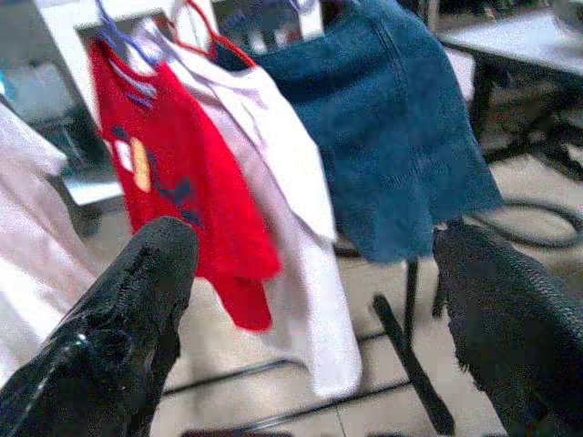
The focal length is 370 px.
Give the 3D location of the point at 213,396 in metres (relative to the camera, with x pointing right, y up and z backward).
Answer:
(-0.186, -0.433, -0.874)

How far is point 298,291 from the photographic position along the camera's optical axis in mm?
521

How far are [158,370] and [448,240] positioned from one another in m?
0.073

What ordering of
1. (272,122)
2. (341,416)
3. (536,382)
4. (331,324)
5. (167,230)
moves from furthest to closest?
(341,416)
(331,324)
(272,122)
(167,230)
(536,382)

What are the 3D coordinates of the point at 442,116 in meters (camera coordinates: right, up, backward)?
(0.169, 0.109, -0.414)

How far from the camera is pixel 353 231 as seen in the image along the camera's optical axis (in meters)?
0.517

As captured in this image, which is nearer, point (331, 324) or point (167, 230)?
point (167, 230)

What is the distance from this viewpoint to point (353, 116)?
1.441ft

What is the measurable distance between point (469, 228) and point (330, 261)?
0.398 m

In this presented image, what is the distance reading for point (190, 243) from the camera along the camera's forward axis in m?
0.094

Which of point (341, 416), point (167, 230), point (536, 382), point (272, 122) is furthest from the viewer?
point (341, 416)

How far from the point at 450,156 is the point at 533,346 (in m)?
0.410

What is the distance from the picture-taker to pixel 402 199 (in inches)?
18.29

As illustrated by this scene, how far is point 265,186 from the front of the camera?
1.419 feet

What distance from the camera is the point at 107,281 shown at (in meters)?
0.066

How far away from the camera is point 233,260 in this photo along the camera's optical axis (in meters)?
0.419

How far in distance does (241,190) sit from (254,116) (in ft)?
0.274

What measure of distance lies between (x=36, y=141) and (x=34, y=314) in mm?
252

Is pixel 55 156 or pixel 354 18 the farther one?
pixel 55 156

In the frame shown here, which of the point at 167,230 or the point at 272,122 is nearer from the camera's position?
the point at 167,230

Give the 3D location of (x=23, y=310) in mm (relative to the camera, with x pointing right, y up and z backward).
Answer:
(-295, -106, -403)

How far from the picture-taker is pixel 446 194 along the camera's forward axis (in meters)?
0.461

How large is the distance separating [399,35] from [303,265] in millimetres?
287
